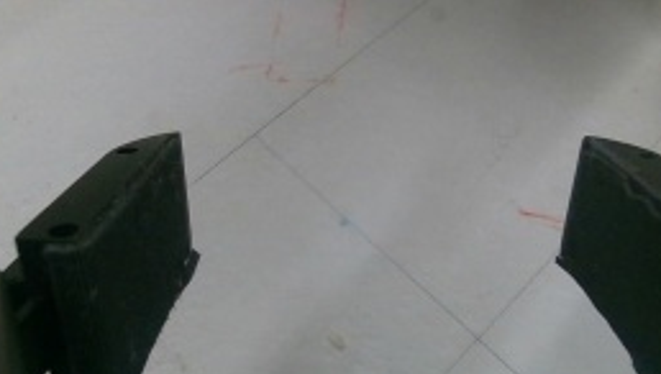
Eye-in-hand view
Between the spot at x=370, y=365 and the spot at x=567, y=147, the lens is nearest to the spot at x=370, y=365.
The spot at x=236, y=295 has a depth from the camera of 6 inches.
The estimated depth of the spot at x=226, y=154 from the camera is 7 inches.
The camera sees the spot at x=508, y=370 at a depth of 5 inches.
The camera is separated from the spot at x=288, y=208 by 6 inches.
